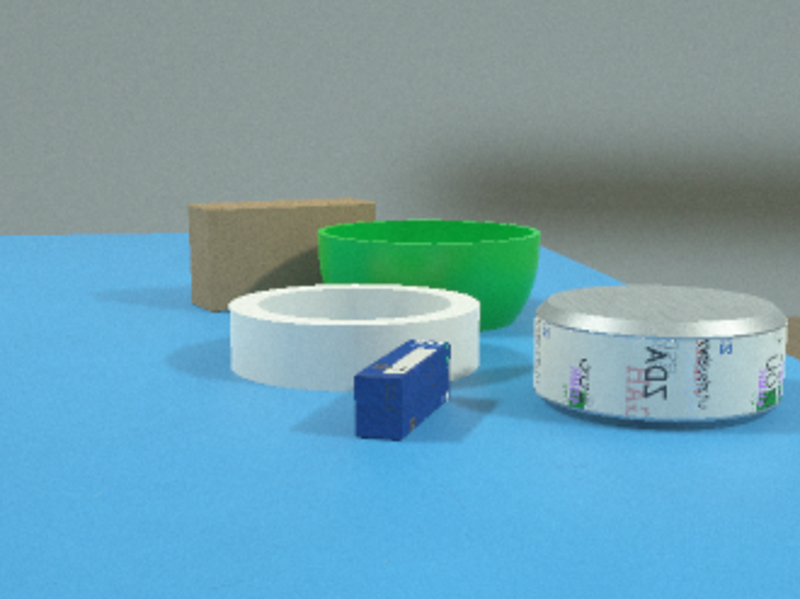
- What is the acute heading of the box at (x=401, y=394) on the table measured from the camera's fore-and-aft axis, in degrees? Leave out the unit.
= 17
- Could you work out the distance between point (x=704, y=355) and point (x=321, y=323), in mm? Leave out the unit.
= 137
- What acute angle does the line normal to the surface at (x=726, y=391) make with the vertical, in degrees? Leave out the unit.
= 90
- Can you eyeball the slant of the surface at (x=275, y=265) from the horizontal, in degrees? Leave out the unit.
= 90
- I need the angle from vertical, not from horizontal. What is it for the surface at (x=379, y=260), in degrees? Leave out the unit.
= 2
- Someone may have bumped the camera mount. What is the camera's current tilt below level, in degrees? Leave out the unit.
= 9
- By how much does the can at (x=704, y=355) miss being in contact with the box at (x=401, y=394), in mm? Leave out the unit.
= 29
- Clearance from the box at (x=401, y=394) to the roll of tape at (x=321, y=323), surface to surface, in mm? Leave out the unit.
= 12
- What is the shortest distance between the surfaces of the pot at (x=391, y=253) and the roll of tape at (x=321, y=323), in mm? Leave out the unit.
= 5
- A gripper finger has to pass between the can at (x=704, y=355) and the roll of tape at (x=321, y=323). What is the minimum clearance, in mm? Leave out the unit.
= 34
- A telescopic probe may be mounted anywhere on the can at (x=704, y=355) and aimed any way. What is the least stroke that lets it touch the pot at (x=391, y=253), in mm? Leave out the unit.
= 87
